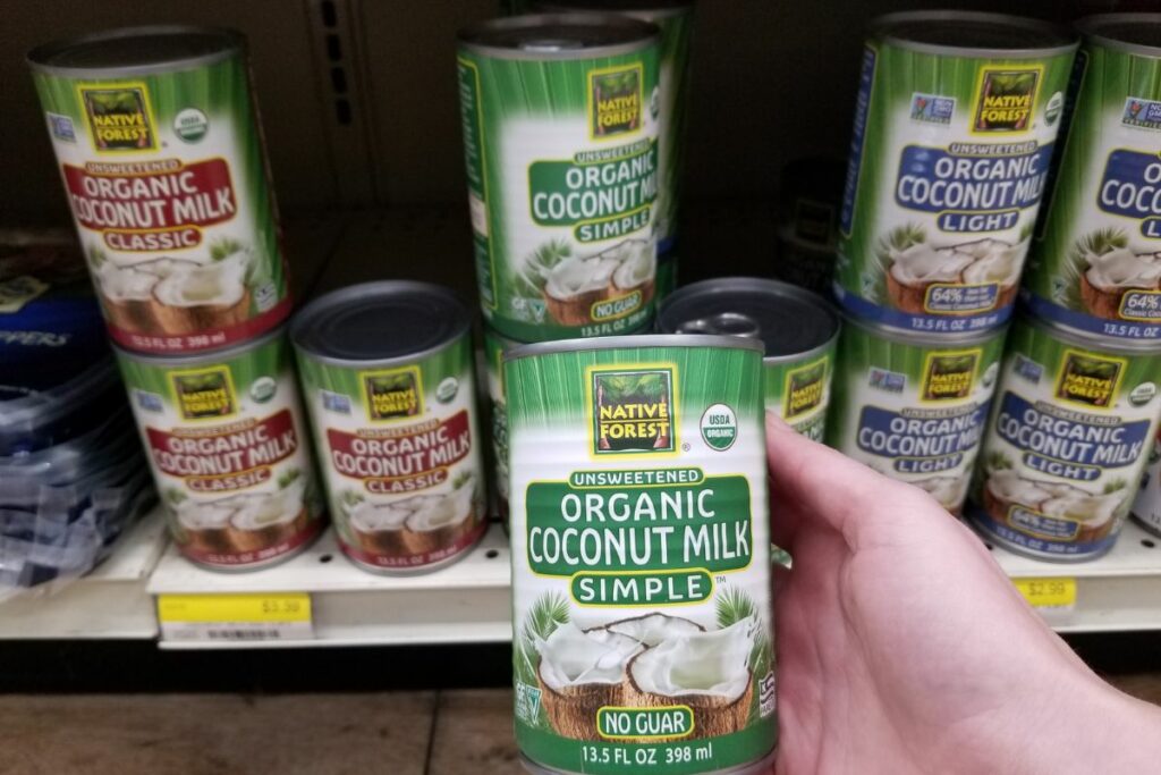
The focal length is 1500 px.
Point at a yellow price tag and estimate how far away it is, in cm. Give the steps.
Pixel: (234, 608)
Endpoints: (157, 609), (308, 607)
Size in the image = √((308 - 157)² + (609 - 607)²) = 151 px
Physical size ≈ 6.0 cm
Depth = focal length · physical size / size in the image = 1500 · 6.0 / 151 = 59.6 cm
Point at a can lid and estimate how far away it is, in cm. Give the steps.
Pixel: (632, 343)
Endpoints: (503, 354), (757, 340)
Size in the image = √((757 - 503)² + (354 - 340)²) = 254 px
Physical size ≈ 7.5 cm
Depth = focal length · physical size / size in the image = 1500 · 7.5 / 254 = 44.3 cm
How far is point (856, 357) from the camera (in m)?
0.58
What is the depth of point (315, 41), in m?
0.70
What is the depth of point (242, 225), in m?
0.54
